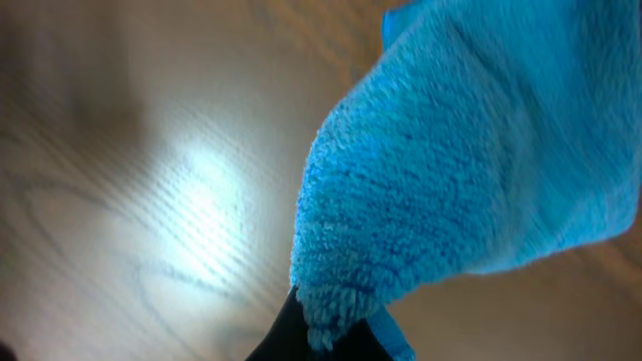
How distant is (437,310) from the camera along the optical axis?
24.6cm

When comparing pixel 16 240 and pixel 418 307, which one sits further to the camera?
pixel 16 240

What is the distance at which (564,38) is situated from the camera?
181 millimetres

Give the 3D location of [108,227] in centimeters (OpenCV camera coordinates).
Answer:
(-17.0, 3.9, 26.2)

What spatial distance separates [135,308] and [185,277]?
0.190 feet

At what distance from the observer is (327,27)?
0.21 meters

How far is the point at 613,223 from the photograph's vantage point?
0.21 m

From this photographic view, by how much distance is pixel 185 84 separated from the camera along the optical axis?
0.23 m

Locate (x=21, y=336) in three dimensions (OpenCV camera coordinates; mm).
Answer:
(-272, 145, 297)

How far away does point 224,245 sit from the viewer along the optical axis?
25.4 centimetres

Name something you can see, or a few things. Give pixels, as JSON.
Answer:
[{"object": "cloth", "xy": [482, 150]}]

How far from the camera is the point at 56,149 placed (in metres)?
0.25

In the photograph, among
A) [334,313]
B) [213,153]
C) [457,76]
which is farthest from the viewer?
[213,153]

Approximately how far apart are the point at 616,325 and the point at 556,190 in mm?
127

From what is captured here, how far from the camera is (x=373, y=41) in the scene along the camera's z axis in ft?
0.69

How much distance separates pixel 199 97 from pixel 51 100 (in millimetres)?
118

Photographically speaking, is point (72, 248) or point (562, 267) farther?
point (72, 248)

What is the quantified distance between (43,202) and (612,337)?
451mm
